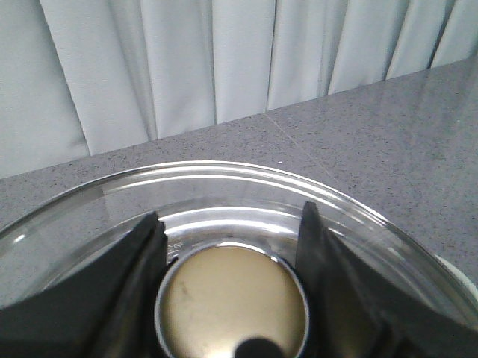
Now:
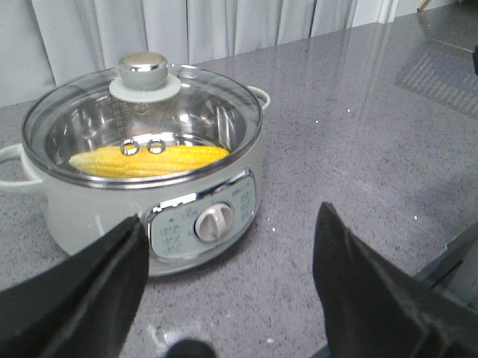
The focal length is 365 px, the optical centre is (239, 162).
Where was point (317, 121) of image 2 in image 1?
out of view
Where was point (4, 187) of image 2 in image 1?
out of view
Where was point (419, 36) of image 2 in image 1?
out of view
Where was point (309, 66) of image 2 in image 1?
[444, 121]
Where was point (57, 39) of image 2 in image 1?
[90, 87]
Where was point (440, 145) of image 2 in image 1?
out of view
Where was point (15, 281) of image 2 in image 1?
out of view
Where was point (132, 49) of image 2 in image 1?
[193, 93]
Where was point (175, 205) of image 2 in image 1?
out of view
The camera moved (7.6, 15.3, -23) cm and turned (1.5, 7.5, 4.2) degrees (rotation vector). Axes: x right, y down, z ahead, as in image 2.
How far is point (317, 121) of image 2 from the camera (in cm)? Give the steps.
Match in image 1: out of view, so can't triangulate
Depth ≈ 64.3 cm
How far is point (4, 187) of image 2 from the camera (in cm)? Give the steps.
Match in image 1: out of view, so can't triangulate
Depth ≈ 30.4 cm
